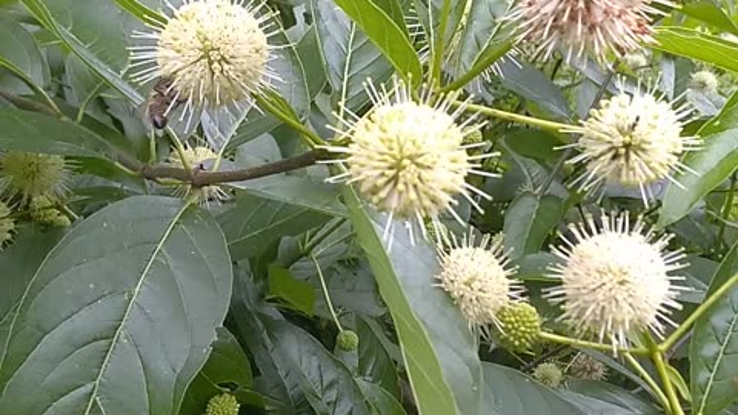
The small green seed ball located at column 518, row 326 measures 11 millimeters across.
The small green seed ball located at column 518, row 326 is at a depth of 363 millimeters.
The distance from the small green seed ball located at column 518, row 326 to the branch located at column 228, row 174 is 76 millimeters.
